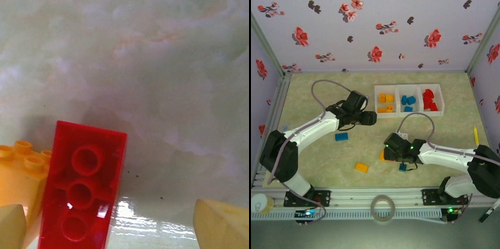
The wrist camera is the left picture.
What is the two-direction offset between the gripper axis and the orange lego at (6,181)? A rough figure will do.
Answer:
left: 4 cm, then up: 1 cm
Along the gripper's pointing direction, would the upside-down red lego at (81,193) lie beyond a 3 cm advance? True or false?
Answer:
false
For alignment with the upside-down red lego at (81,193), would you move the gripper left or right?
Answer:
left
